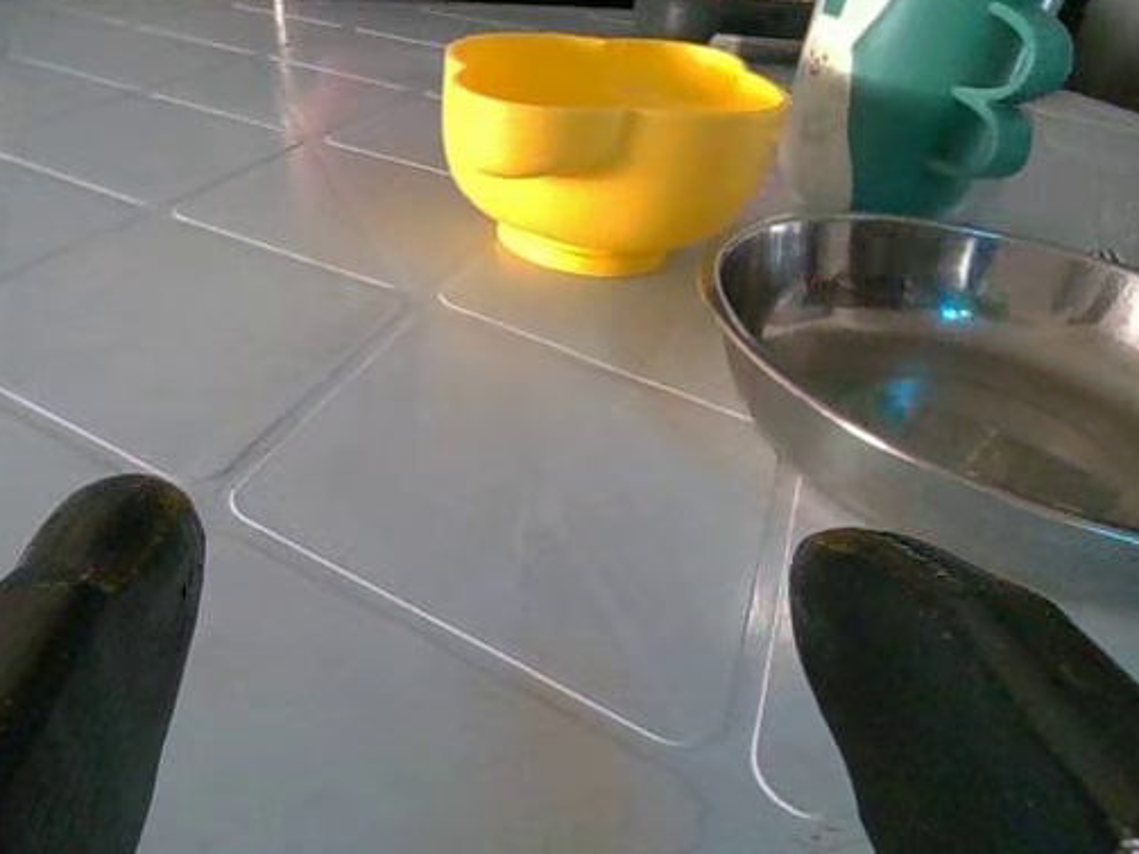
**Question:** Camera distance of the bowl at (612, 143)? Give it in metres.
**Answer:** 0.247 metres or so.

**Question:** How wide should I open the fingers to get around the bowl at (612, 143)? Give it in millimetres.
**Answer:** Just about 95 millimetres.

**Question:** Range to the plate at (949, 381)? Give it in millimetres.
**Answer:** The depth is 251 millimetres.

